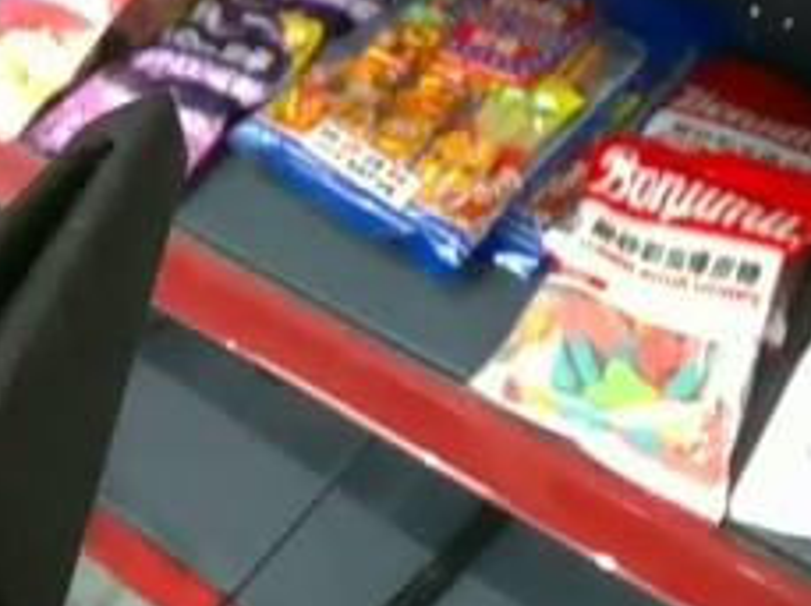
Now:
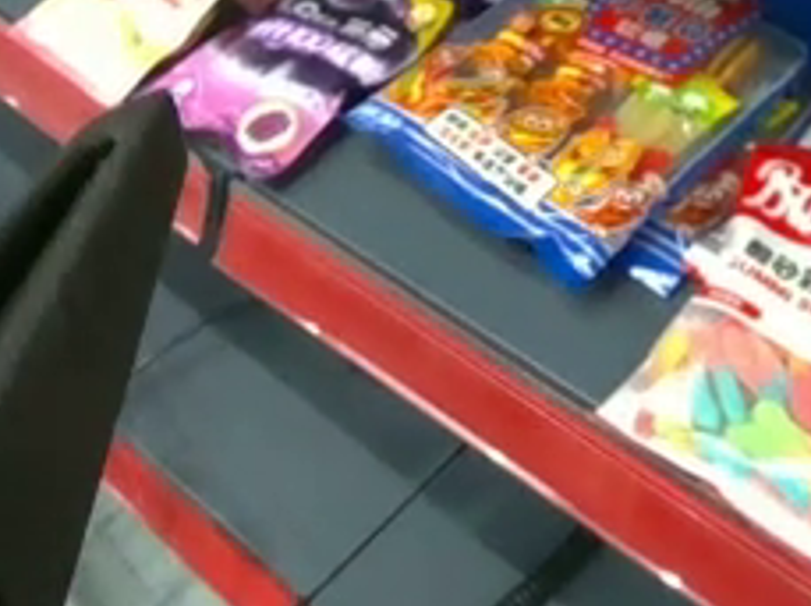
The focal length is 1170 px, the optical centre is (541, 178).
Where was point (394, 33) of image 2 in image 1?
[270, 56]
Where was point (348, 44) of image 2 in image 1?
[228, 68]
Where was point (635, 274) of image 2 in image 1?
[499, 260]
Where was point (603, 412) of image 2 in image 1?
[475, 384]
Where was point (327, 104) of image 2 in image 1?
[211, 126]
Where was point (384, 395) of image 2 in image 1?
[293, 397]
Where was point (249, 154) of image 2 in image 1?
hidden
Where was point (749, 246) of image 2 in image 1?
[594, 226]
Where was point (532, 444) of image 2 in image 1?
[416, 419]
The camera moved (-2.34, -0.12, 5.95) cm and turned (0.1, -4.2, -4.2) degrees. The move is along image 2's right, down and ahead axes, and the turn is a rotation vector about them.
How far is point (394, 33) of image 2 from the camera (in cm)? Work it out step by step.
Match in image 1: (270, 56)
Lens distortion: small
With the camera's turn undone = (270, 56) rotated by (-0.1, 4.2, 4.2) degrees = (368, 44)
Shift in x = 368 - 394 = -26 px
Pixels from centre = 368 - 541 = -173 px
Depth = (focal length * move right - pixels from centre * move ahead) / shift = (1170 * (-2.34) - (-173) * 5.95) / (-26) = (-2737.8 - (-1029.35)) / (-26) = -1708.45 / (-26) = 65.7 cm
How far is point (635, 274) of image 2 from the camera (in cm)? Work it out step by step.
Match in image 1: (499, 260)
Lens distortion: small
With the camera's turn undone = (499, 260) rotated by (-0.1, 4.2, 4.2) degrees = (579, 262)
Shift in x = 579 - 635 = -56 px
Pixels from centre = 579 - 541 = 38 px
Depth = (focal length * move right - pixels from centre * move ahead) / shift = (1170 * (-2.34) - 38 * 5.95) / (-56) = (-2737.8 - 226.1) / (-56) = -2963.9 / (-56) = 52.9 cm
